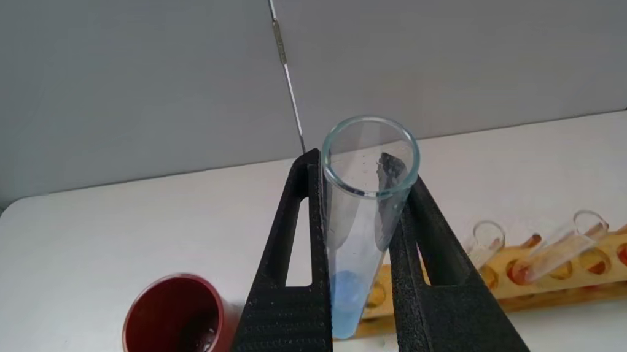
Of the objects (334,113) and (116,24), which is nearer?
(116,24)

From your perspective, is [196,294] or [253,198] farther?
[253,198]

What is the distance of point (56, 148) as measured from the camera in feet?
1.448

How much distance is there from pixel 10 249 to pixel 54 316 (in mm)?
120

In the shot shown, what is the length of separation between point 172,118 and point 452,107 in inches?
12.21

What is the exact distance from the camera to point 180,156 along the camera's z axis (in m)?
0.481

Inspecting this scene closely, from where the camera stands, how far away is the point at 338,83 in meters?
0.401

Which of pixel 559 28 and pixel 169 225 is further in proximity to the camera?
pixel 169 225

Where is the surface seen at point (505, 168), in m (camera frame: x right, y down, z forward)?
(0.229, -0.008, 0.466)

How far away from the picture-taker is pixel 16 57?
1.105 feet

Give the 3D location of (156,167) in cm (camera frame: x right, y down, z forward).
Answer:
(-19.5, -1.1, 49.4)

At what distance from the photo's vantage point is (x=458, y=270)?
8.4 cm

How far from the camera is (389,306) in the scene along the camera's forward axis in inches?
12.20

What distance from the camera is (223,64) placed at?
0.365m

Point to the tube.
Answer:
(348, 291)

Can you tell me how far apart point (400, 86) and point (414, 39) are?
0.060m

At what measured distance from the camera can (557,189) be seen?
0.443 meters

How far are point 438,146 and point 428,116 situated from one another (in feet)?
0.162
